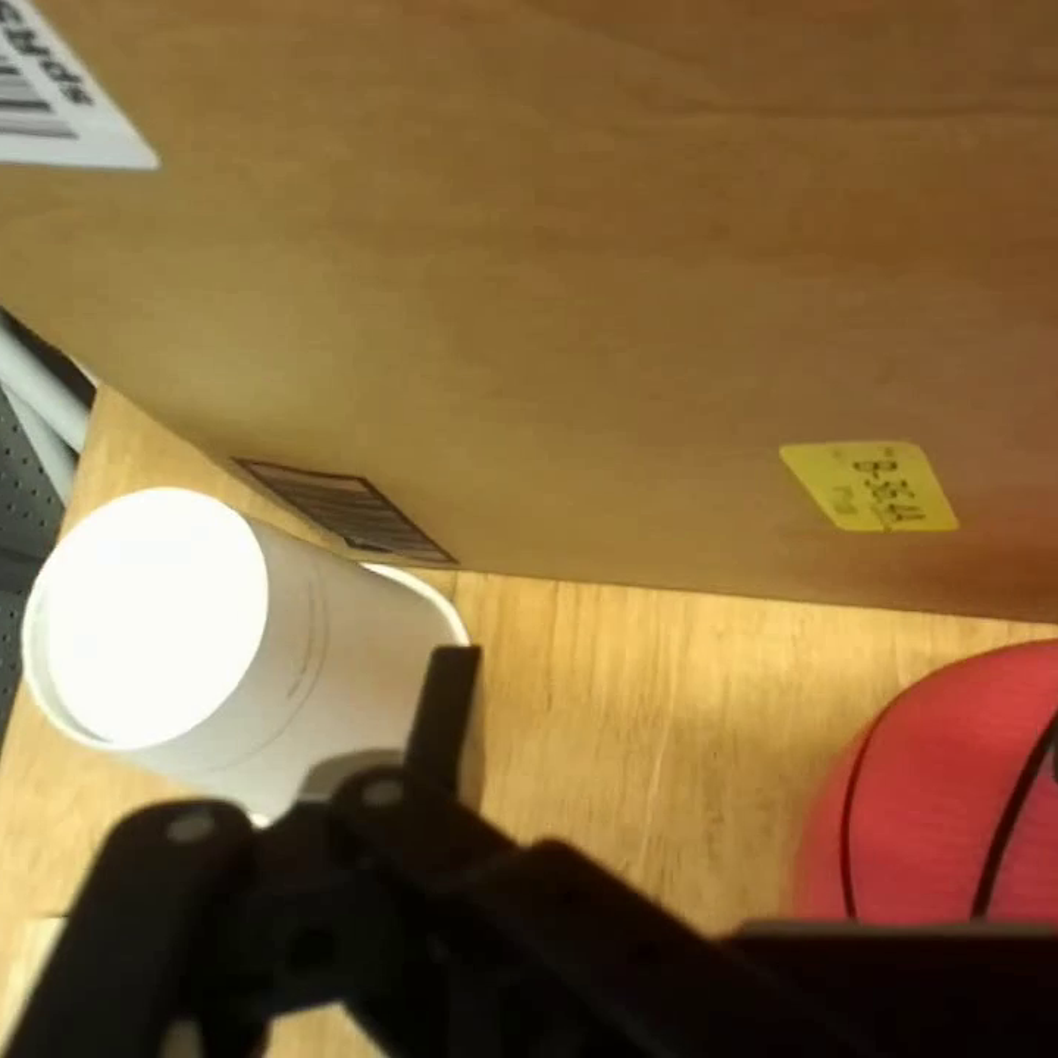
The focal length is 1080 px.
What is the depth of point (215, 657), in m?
0.229
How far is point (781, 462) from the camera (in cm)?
20.5
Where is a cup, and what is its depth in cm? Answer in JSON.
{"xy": [224, 648], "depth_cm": 22.9}
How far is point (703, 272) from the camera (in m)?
0.145
